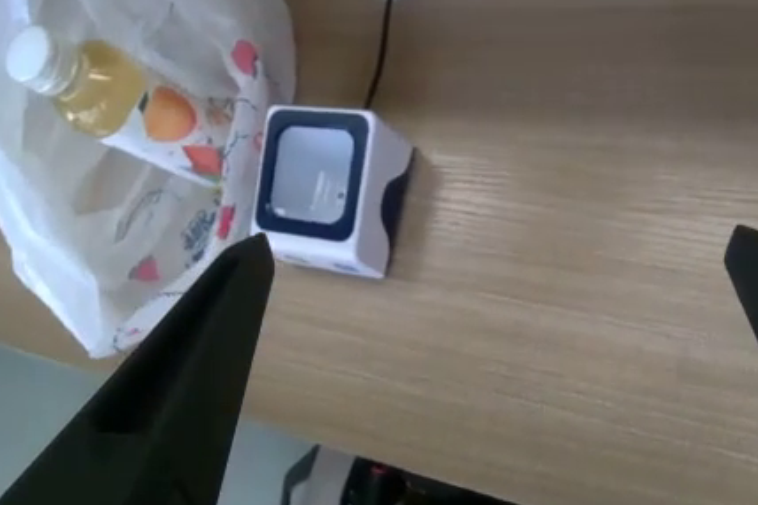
<question>If this image were projected onto a see-through screen, is the white cap at (41, 61) on the left or right for viewers on the projector's side?</question>
<answer>left</answer>
<question>Moving the white cap at (41, 61) which way, right or left, would make it more off-centre in the picture?</question>
<answer>left</answer>
<question>Turning the picture 90 degrees clockwise into portrait, which half would hold the bottle at (117, 101), the top or bottom?</question>
<answer>top</answer>
